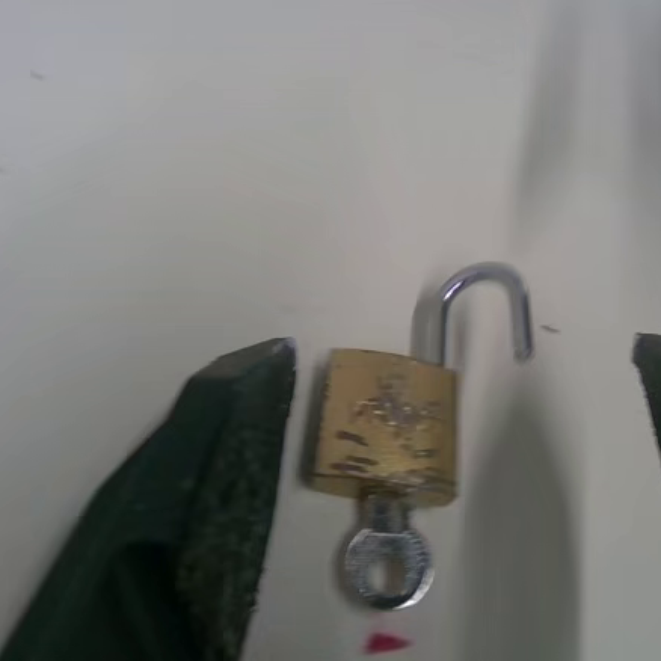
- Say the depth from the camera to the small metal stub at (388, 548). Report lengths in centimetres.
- About 10.0cm
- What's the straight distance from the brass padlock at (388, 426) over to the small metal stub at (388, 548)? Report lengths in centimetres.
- About 2.0cm
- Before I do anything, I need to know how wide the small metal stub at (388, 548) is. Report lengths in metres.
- About 0.015m
